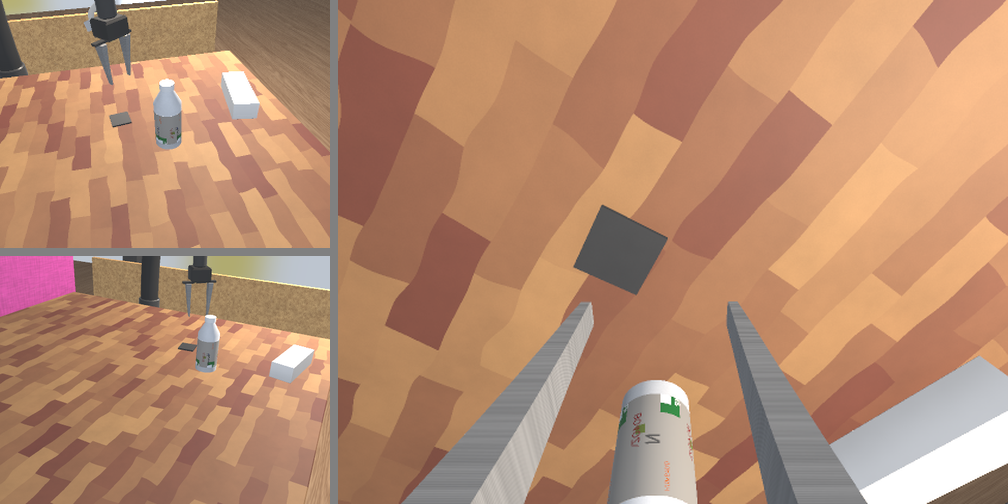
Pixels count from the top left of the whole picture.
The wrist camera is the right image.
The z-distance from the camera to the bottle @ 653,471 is 20cm.
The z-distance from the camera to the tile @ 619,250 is 22cm.
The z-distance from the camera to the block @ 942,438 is 24cm.
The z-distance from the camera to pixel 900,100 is 19cm.
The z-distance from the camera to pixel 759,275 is 23cm.
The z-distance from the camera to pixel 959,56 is 18cm.
